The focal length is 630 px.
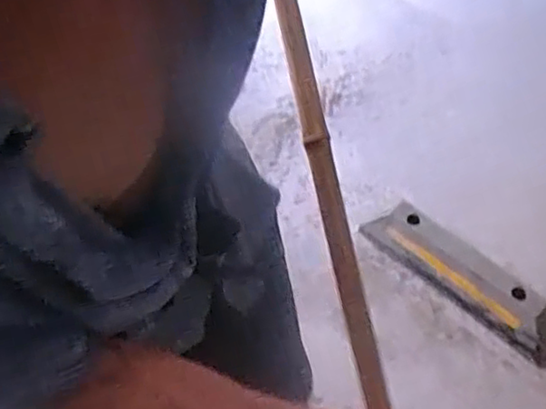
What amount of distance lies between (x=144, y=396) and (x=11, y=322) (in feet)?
0.58

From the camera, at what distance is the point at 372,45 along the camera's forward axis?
2.24m

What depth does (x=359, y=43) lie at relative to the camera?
2217 millimetres

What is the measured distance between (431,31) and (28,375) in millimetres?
2264

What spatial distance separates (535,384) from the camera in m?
1.44

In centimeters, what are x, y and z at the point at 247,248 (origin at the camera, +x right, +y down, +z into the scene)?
(-2.5, 4.3, 62.1)

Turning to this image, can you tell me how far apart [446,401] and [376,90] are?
1086 mm

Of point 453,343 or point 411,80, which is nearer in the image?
point 453,343

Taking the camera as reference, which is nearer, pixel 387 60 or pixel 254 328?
pixel 254 328

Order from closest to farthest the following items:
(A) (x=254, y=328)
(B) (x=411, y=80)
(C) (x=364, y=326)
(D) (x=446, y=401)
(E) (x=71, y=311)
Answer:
(E) (x=71, y=311) < (C) (x=364, y=326) < (A) (x=254, y=328) < (D) (x=446, y=401) < (B) (x=411, y=80)

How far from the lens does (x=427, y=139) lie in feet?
6.83

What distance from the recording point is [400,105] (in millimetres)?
2123

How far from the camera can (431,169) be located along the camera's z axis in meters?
2.04

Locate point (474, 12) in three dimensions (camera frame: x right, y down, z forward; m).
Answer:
(0.778, -0.743, 2.474)

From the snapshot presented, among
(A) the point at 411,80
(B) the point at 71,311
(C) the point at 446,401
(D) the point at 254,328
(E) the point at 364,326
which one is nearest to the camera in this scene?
(B) the point at 71,311

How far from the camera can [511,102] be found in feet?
7.18

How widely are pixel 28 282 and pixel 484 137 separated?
6.621 feet

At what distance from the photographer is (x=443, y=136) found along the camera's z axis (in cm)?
209.6

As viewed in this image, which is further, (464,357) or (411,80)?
(411,80)

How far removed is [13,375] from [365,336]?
1.234ft

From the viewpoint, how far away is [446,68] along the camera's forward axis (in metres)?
2.23

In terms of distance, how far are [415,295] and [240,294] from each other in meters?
1.03

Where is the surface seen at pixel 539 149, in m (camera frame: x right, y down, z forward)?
(0.868, -0.179, 2.103)
